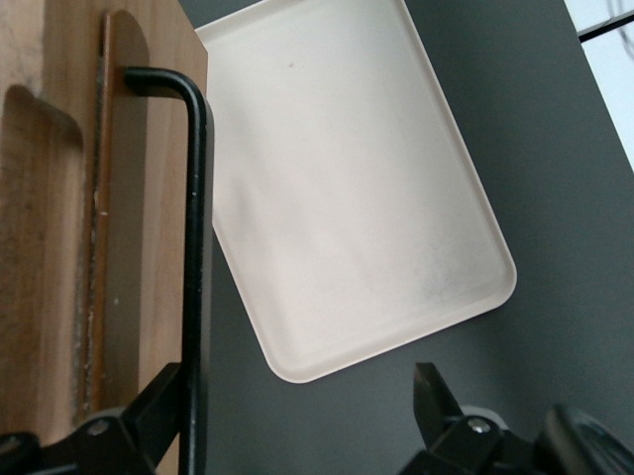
Can you tell how far the point at (306, 327) is from the camera? Tell me briefly. Answer: About 15.9 inches.
Distance from the point at (40, 457) to the handle at (199, 248)? Tell me briefly. Answer: 2.9 inches or so.
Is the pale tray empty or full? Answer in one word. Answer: Empty
When you look at this photo, can you tell me which of the two, the point at (182, 52) or the point at (162, 130), is positioned farther away from the camera that took it? Tell me briefly. Answer: I'd go with the point at (182, 52).
which is deeper the point at (260, 343) or the handle at (199, 248)
Tell me briefly. Answer: I'd go with the point at (260, 343).
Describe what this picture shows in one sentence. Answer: A pale, shallow rectangular tray with rounded corners lies on a dark grey surface, next to a wooden object with a black bar handle, with black gripper parts at the bottom edge.
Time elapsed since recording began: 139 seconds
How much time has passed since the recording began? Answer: 139 seconds have passed since the recording began.
